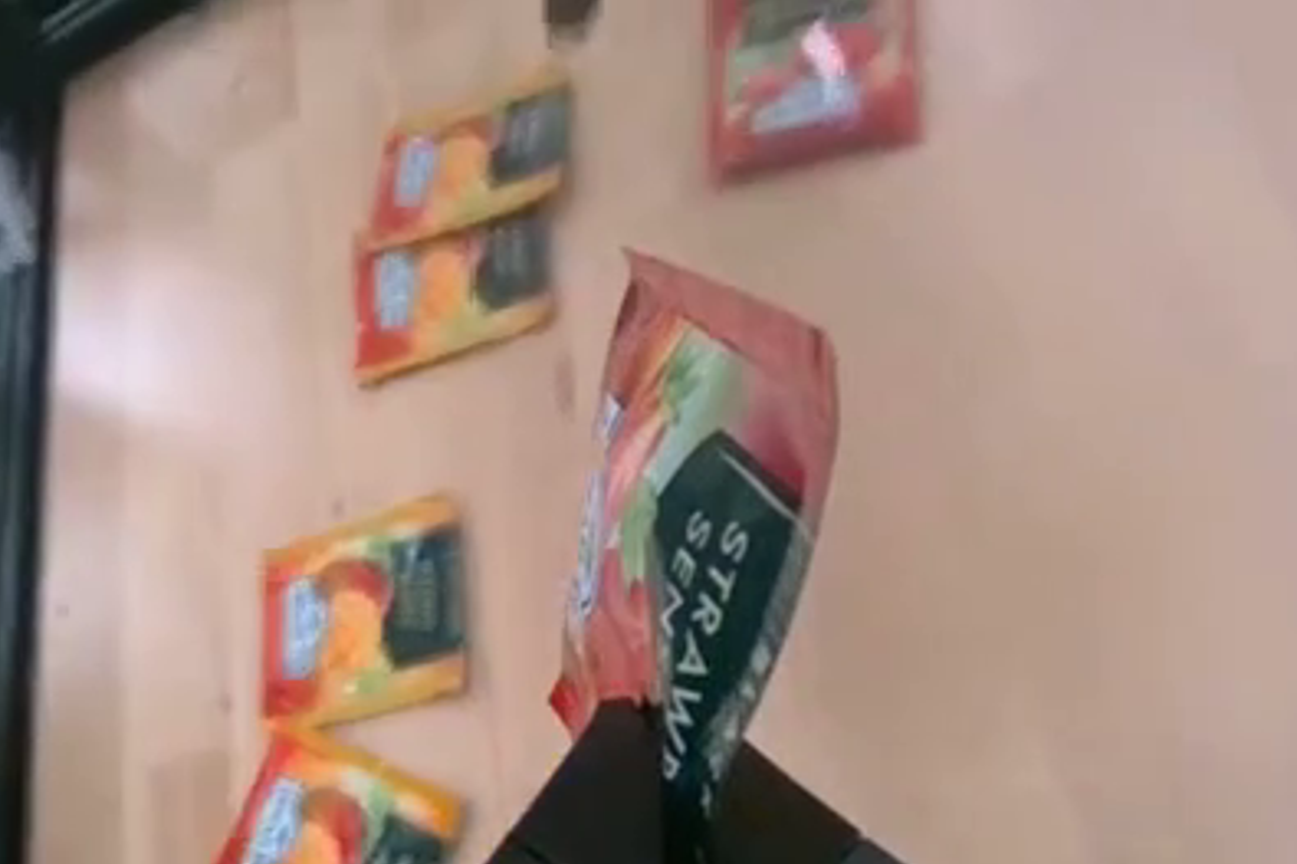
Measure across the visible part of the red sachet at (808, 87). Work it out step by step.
True size ~ 6.6 cm
Opposite edges: (710, 87), (917, 87)
Apparent size = 917 - 710 = 207 px
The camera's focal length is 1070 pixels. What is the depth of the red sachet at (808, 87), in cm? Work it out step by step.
Depth = focal length * true size / apparent size = 1070 * 6.6 / 207 = 34.1 cm
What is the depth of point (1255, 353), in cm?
25.3
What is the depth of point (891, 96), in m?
0.316
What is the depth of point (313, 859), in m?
0.314
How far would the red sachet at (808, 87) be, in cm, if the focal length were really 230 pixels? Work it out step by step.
Depth = focal length * true size / apparent size = 230 * 6.6 / 207 = 7.3 cm
